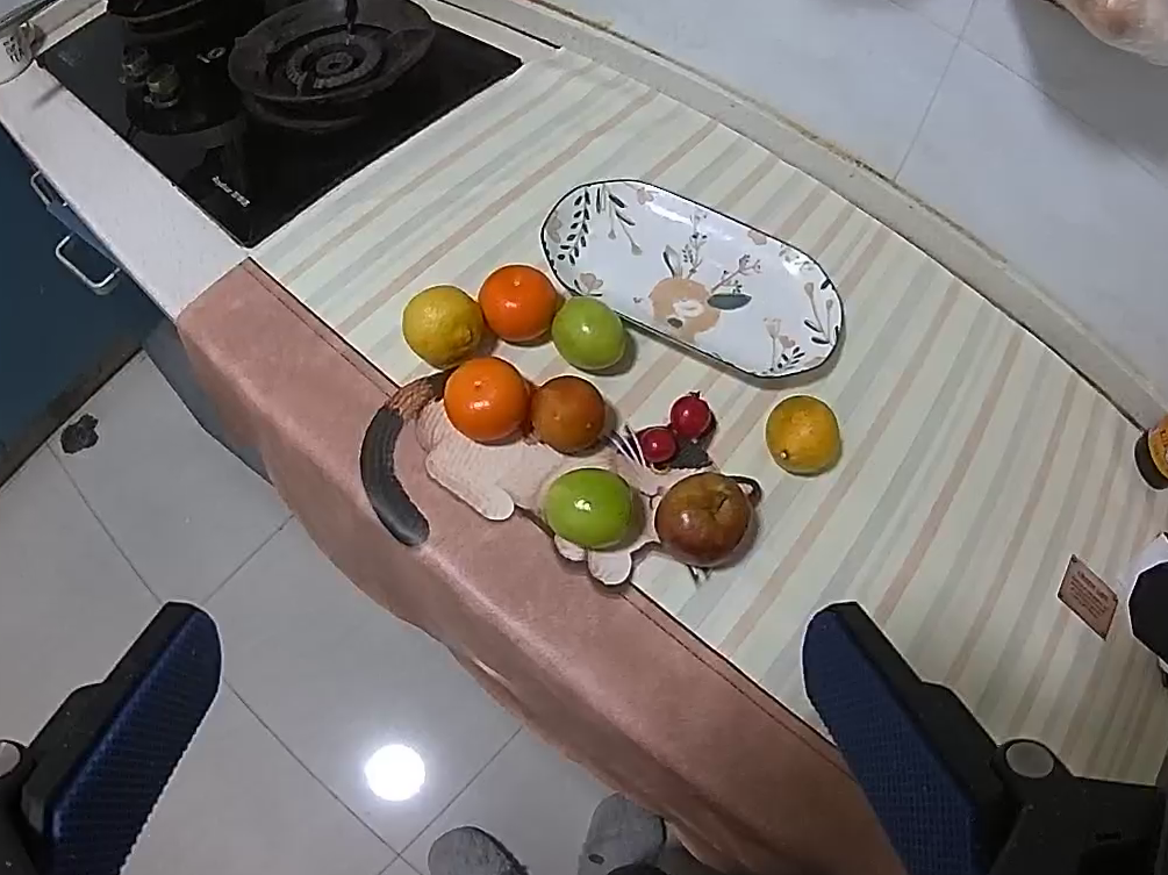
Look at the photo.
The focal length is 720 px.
Q1. Held up at the same distance, which would hide a smaller area of the wall behind it, the oval plate at <687, 273> or the brownish fruit at <707, 514>?
Options: the brownish fruit | the oval plate
A1. the brownish fruit

Q2. If a claw at its widest opening fit the green fruit at <590, 503> with no room to spare, could it pick up the oval plate at <687, 273>?
Options: no | yes
A2. no

